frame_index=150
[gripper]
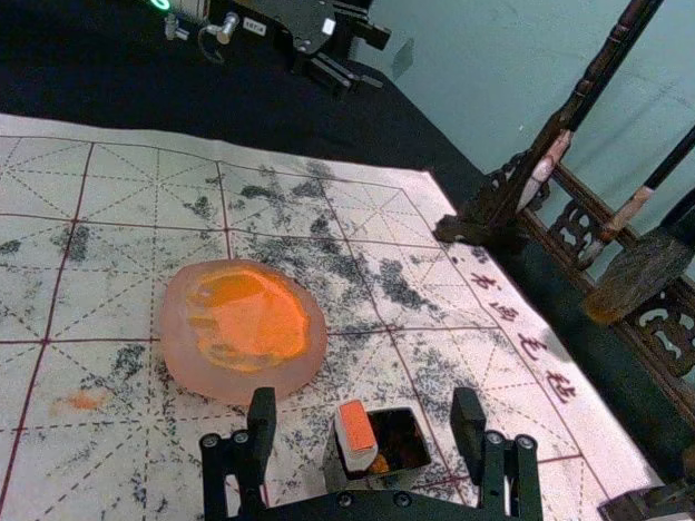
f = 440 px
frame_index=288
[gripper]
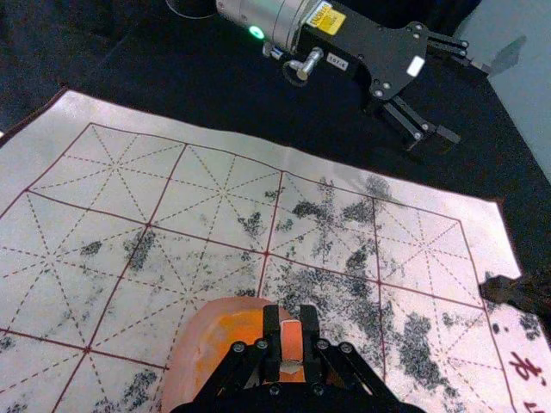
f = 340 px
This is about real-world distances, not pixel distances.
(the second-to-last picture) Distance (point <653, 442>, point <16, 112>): 543mm.
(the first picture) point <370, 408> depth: 248mm.
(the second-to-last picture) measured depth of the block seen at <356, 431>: 152mm.
